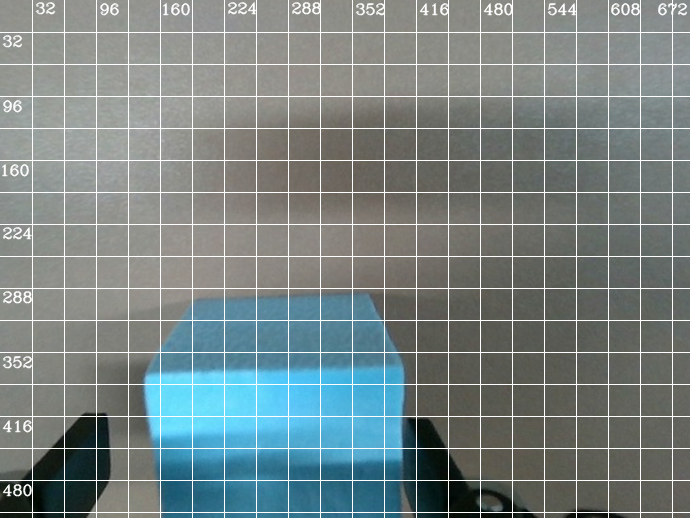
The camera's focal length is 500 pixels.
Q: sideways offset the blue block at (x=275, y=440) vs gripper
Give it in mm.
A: Right: 7 mm.
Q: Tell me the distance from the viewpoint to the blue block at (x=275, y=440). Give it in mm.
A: 111 mm.
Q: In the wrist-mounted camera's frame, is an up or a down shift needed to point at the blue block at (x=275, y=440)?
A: Up.
